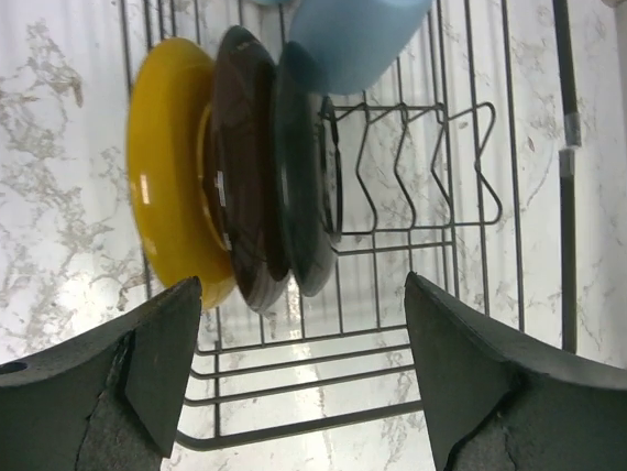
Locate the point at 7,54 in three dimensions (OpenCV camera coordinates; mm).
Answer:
(-204, -121, 280)

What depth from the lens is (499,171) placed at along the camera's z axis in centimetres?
39.0

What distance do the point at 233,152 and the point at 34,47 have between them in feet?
0.686

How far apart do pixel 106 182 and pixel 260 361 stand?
0.566 ft

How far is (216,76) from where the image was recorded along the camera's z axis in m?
0.181

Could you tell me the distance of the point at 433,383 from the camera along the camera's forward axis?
0.117 m

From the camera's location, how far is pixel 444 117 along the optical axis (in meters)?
0.373

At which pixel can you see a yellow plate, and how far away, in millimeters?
[169,188], 185 millimeters

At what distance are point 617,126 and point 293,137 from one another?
39.6 centimetres

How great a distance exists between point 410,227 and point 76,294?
0.853 ft

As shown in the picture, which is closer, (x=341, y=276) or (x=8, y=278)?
(x=8, y=278)

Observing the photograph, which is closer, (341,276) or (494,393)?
(494,393)

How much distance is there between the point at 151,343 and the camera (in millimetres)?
102

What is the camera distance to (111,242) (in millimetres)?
299

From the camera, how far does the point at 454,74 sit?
0.376 metres

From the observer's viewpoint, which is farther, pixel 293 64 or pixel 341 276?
pixel 341 276

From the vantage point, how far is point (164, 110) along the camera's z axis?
7.26 inches

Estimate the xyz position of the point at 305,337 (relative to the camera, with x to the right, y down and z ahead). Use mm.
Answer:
(-7, 80, 338)
